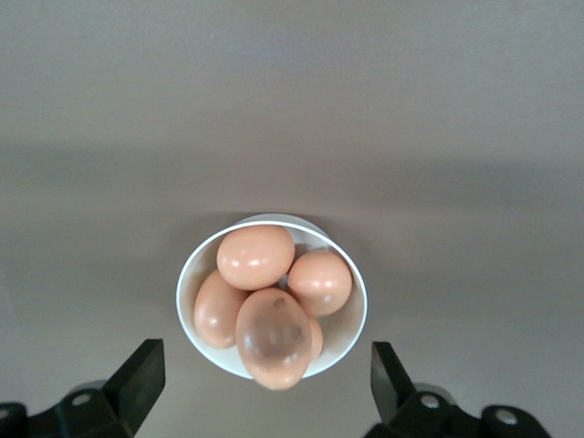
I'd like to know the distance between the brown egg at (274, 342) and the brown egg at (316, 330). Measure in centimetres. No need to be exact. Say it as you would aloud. five centimetres
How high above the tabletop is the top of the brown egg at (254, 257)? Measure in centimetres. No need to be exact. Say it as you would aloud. five centimetres
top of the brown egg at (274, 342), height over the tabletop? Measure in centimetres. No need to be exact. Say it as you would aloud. nine centimetres
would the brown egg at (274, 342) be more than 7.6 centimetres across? no
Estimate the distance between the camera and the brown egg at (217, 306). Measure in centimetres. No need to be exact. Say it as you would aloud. twenty-two centimetres
